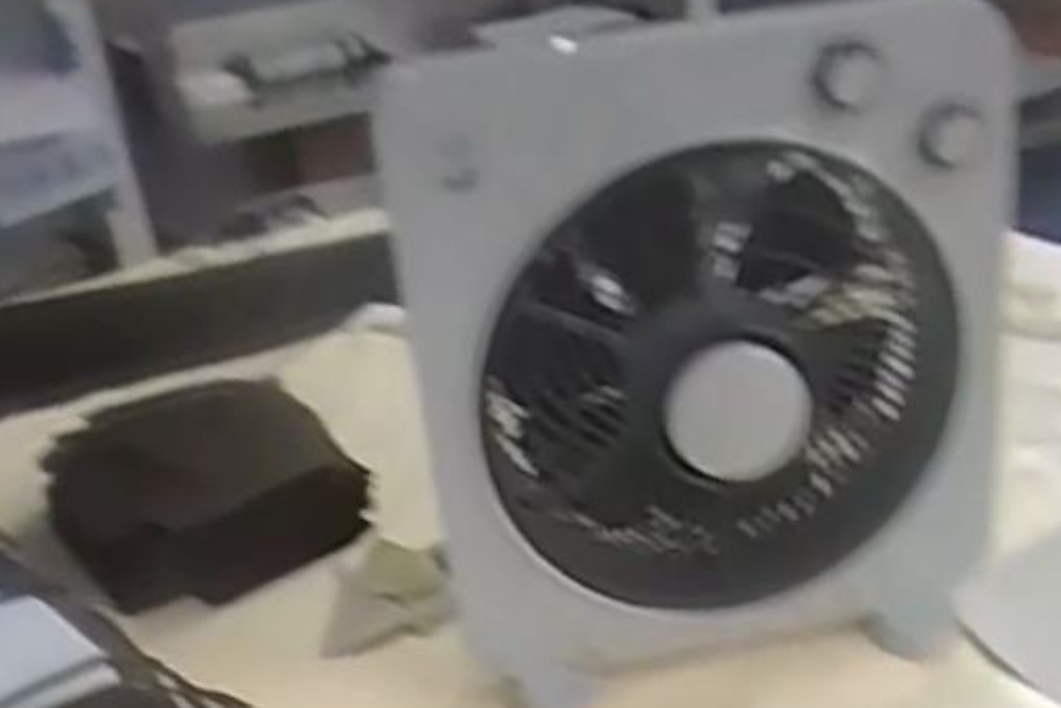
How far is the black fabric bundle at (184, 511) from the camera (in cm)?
106.1
